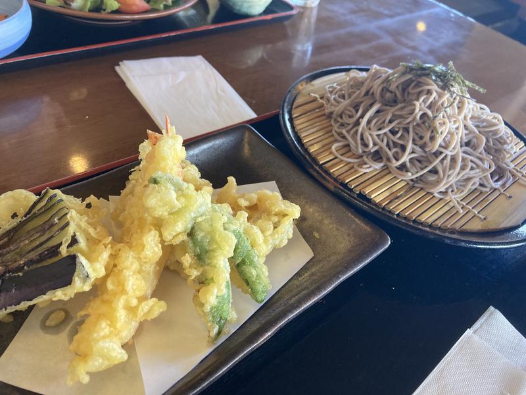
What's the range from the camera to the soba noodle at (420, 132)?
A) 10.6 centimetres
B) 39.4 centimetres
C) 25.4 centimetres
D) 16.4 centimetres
B) 39.4 centimetres
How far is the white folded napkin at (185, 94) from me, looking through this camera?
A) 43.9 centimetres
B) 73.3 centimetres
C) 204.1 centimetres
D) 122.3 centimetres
A) 43.9 centimetres
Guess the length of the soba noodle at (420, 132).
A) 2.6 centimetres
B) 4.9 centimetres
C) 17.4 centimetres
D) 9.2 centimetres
C) 17.4 centimetres
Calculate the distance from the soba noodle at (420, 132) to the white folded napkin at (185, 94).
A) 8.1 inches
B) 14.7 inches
A) 8.1 inches
